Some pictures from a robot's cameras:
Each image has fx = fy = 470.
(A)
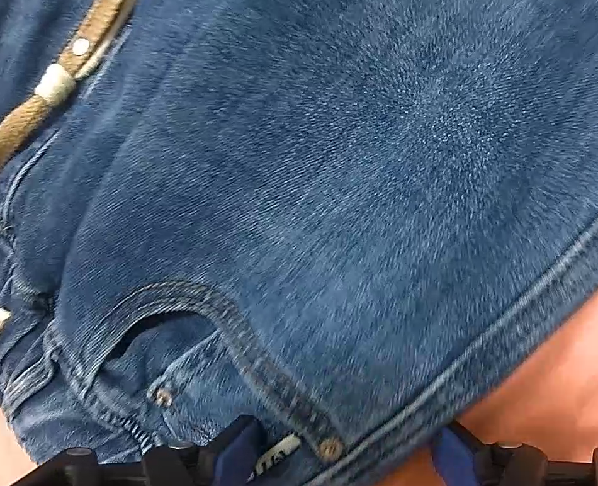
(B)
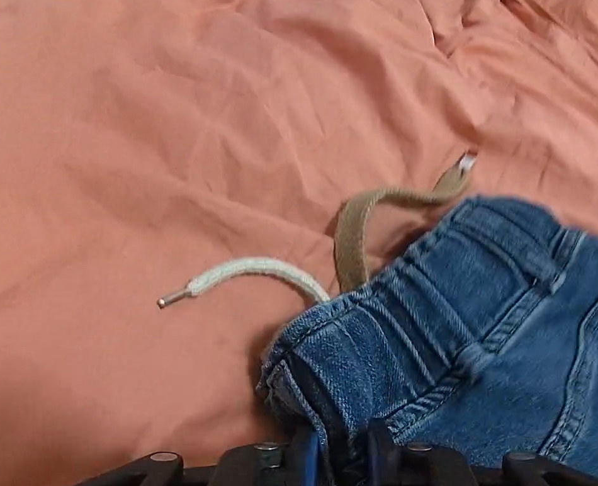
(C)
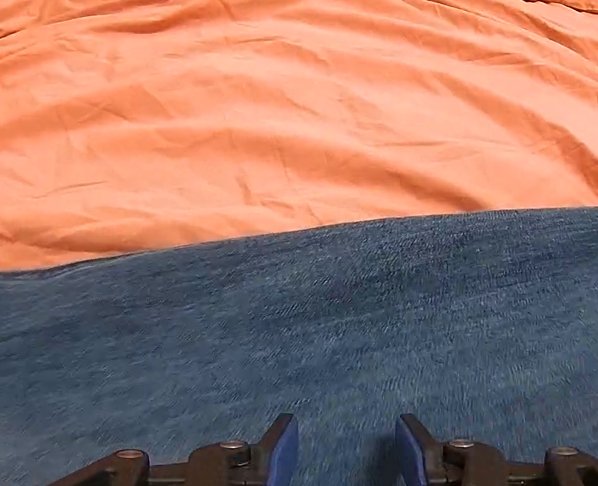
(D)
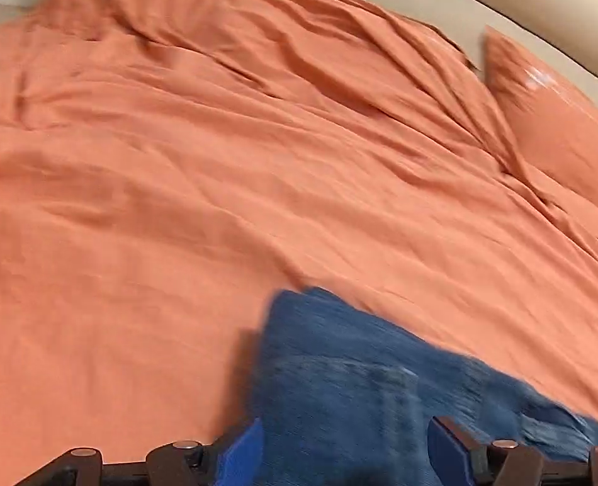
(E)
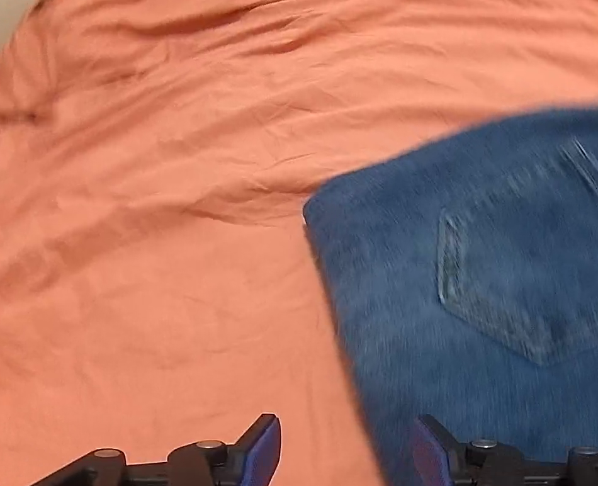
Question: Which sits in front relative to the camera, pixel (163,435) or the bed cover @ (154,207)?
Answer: pixel (163,435)

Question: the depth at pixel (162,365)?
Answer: 29.2 centimeters

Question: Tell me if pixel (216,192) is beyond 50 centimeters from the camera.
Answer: nope

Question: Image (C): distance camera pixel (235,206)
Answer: 27.1 centimeters

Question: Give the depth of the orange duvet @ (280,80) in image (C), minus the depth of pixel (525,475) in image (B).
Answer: 29.9 centimeters

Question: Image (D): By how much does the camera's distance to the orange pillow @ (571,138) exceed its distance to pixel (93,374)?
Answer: 77.4 centimeters

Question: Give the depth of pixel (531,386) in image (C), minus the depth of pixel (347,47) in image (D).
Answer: -63.3 centimeters

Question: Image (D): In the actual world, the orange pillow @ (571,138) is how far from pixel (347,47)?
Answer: 60.7 centimeters

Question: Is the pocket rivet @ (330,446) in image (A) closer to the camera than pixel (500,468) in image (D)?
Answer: nope

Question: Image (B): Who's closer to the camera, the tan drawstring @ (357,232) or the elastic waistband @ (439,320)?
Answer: the elastic waistband

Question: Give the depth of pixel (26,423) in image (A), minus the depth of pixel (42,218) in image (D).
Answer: -13.2 centimeters

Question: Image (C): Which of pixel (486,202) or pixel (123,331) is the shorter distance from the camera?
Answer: pixel (123,331)

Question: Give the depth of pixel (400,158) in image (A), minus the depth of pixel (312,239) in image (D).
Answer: -27.4 centimeters

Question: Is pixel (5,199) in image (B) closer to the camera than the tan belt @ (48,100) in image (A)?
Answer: yep

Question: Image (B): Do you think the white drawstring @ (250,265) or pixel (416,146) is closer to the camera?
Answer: the white drawstring @ (250,265)

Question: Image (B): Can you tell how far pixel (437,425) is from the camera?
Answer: 13.3 centimeters

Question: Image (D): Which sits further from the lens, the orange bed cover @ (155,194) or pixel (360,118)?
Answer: pixel (360,118)

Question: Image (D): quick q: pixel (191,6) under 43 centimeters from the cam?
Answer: nope

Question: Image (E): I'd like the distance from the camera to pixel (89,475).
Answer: 8.3 centimeters

